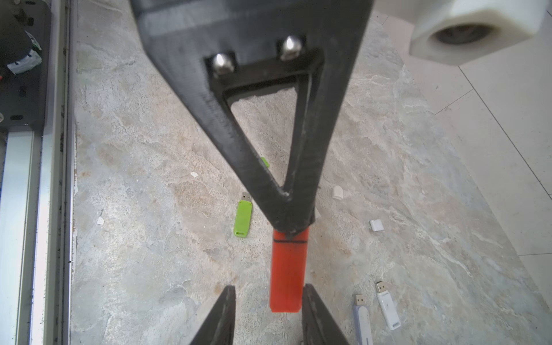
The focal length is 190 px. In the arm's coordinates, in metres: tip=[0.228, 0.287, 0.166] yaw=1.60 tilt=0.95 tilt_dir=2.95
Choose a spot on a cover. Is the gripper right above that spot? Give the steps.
Cover: at (288, 274)
Where the gripper would land: (268, 292)
Gap right in the image ~ 0.008 m
Gap up in the image ~ 0.008 m
Image right, in the arm's axes = (cos(yaw), sin(yaw)) = (cos(1.60), sin(1.60)) = (-0.029, 1.000)
Image up, in the arm's axes = (-sin(yaw), cos(yaw)) = (-1.000, -0.029)
Move = gap right * image right + gap up * image up = 0.008 * (-0.029, 1.000) + 0.008 * (-1.000, -0.029) = (-0.008, 0.008) m
New position = tip + move = (0.228, 0.287) + (-0.008, 0.008) = (0.220, 0.295) m
Distance to move = sqrt((-0.008)**2 + 0.008**2) = 0.011 m
Lined up (within 0.02 m)? 0.011 < 0.02, so yes
